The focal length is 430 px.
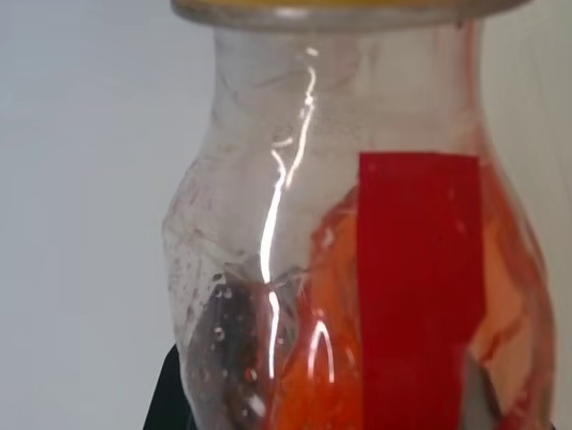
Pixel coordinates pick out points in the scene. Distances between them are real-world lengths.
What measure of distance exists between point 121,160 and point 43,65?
86 mm

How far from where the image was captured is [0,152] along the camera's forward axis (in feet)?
0.97

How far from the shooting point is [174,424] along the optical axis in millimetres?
64

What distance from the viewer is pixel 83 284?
30.4 cm

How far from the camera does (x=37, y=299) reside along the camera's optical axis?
0.984 feet

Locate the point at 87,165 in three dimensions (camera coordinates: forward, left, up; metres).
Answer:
(0.305, 0.144, 0.036)

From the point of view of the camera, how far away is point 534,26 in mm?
264

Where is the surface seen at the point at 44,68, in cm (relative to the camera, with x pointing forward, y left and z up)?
(29.9, 17.2, 10.4)

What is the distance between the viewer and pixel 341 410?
7.3cm

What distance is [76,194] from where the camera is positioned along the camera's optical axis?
1.001ft

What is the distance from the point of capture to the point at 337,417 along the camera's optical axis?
72 millimetres

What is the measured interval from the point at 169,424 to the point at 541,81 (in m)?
0.29

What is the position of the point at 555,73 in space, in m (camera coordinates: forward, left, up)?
(0.254, -0.163, 0.086)

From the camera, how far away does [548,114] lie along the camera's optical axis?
25.9cm
